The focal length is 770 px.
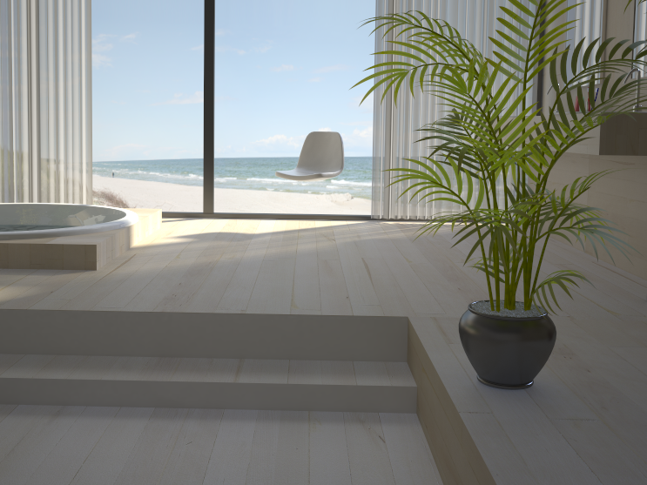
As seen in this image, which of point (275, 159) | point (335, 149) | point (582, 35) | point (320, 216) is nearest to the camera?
point (582, 35)

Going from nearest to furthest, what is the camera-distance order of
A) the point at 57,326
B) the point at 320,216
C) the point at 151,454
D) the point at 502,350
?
the point at 502,350 → the point at 151,454 → the point at 57,326 → the point at 320,216

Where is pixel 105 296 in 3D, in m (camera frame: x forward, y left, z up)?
(3.13, 0.89, -0.22)

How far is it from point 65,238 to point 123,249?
411 millimetres

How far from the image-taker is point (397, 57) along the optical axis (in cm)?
559

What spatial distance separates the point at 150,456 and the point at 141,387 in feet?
1.35

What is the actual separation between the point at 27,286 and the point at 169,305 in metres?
0.74

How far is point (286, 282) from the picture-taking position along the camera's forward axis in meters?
3.49

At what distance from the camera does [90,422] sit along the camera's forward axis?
2.51 m

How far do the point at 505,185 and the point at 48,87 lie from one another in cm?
440

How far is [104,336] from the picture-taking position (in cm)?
289

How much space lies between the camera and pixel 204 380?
2657 mm

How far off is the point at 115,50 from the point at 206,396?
13622mm

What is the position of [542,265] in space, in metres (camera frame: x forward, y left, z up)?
(4.08, -1.14, -0.11)

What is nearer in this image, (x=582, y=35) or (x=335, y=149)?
(x=582, y=35)

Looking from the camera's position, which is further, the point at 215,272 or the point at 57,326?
the point at 215,272

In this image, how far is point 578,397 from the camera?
2086mm

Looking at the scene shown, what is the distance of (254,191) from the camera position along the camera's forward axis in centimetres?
1607

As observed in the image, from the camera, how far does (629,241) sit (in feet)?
12.8

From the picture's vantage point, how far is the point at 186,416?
2.59 meters

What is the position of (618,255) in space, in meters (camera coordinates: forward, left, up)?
(4.04, -1.51, -0.06)

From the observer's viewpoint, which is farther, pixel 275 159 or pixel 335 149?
pixel 275 159

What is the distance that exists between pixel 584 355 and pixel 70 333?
5.95 ft
